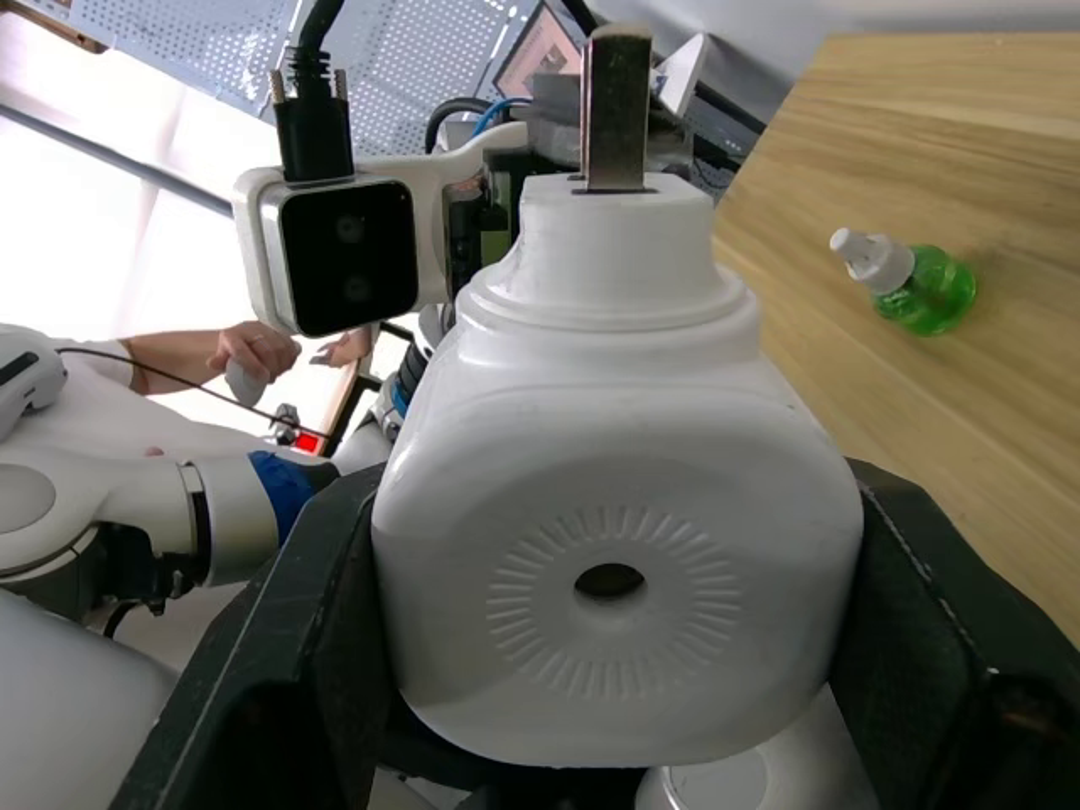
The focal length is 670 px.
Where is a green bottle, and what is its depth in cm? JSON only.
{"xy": [920, 287], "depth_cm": 37.6}
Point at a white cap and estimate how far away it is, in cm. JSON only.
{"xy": [880, 262], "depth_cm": 37.0}
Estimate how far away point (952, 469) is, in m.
0.358
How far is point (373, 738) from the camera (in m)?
0.077
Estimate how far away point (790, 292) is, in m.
0.539
